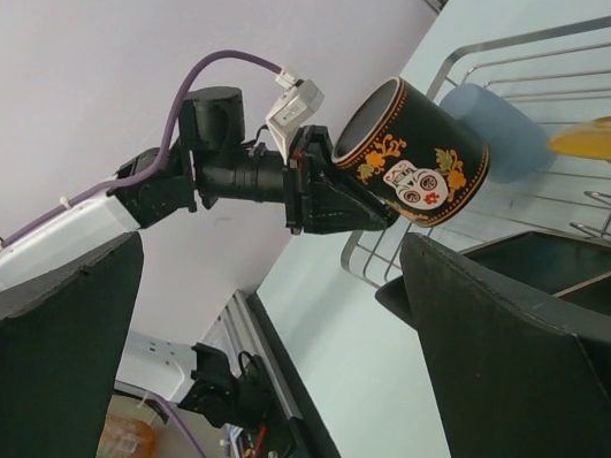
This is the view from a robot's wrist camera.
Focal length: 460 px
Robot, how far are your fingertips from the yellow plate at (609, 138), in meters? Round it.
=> 0.29 m
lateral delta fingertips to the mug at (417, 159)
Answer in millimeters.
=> right by 134 mm
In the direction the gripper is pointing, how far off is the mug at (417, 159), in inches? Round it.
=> 7 in
